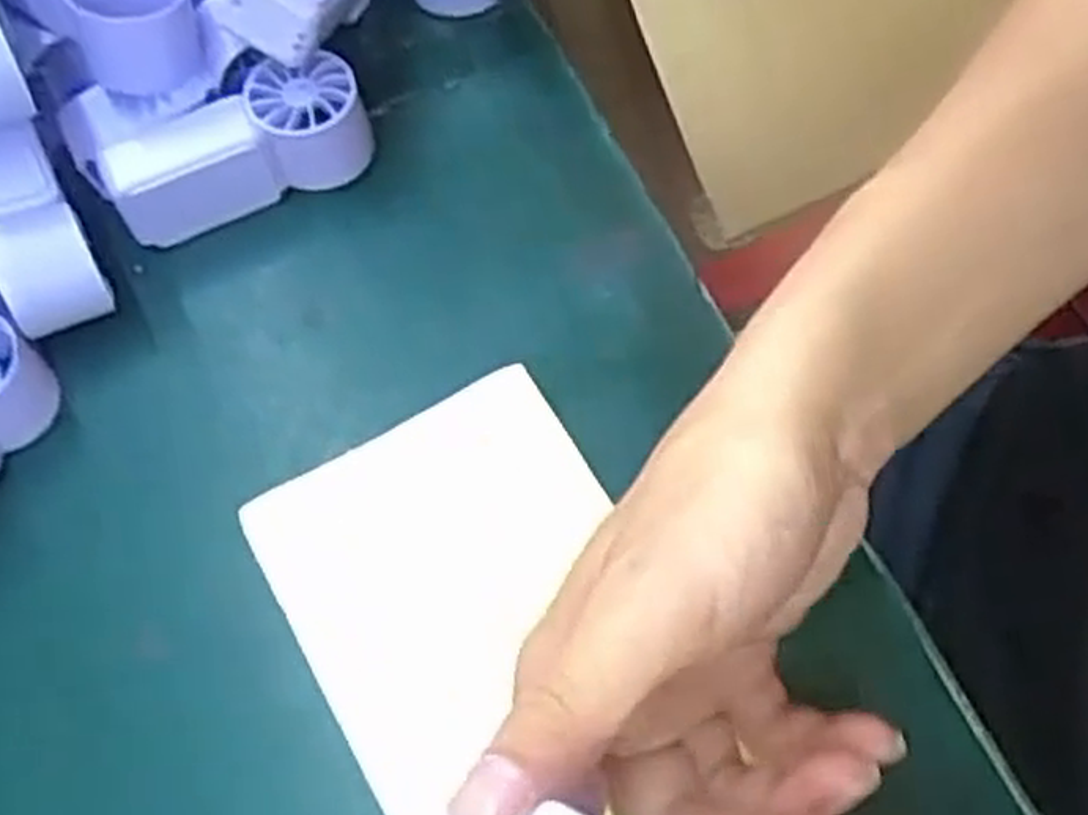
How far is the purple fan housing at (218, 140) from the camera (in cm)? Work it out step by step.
Edges: (105, 194), (365, 105)
True size ≈ 9.7 cm
Apparent size = √((365 - 105)² + (194 - 105)²) = 275 px
Focal length ≈ 1190 px
Distance = focal length · true size / apparent size = 1190 · 9.7 / 275 = 42.0 cm
